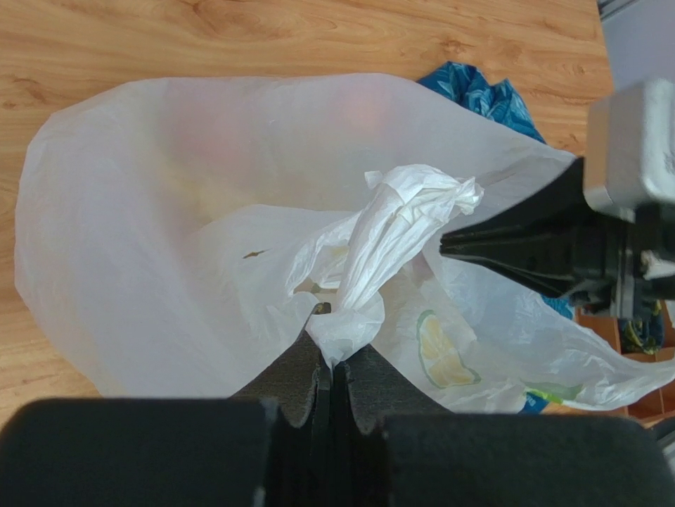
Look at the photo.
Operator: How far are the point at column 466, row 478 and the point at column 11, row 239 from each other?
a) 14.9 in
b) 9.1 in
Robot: a
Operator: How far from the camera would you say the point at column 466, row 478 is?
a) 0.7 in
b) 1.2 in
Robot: b
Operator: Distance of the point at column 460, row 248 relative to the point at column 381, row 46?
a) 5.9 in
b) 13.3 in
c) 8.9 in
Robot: b
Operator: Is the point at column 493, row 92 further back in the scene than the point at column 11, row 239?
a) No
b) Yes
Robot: b
